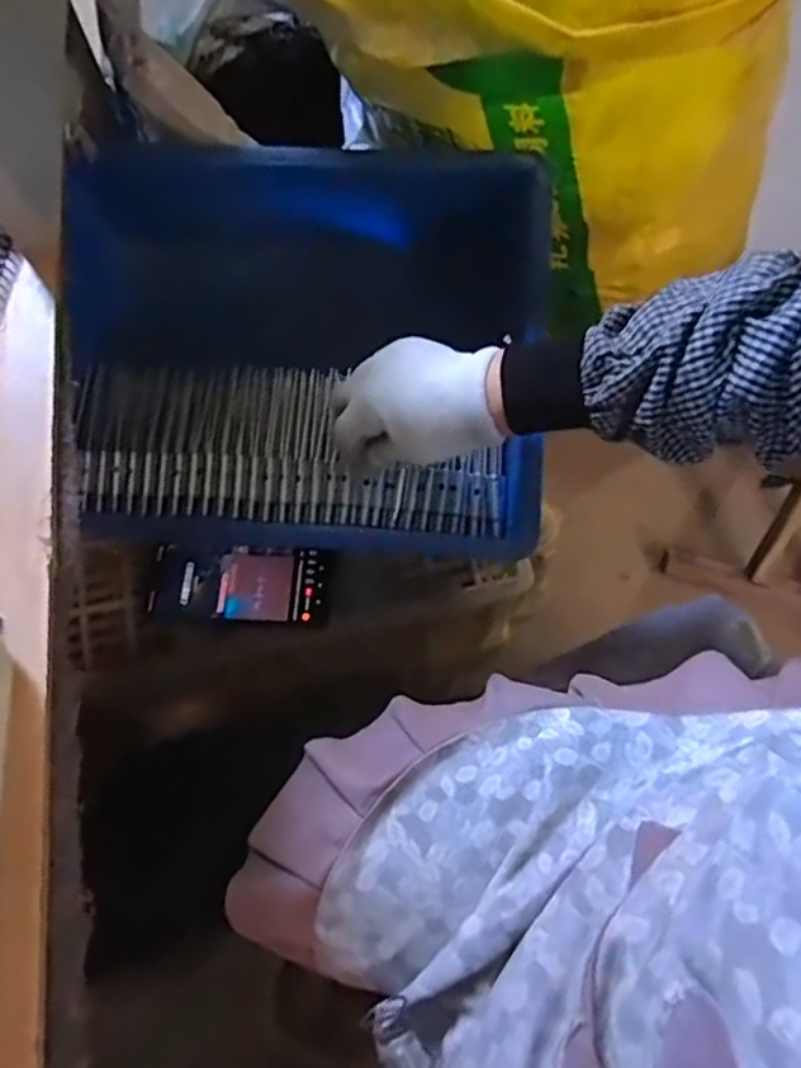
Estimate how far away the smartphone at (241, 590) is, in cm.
63.4
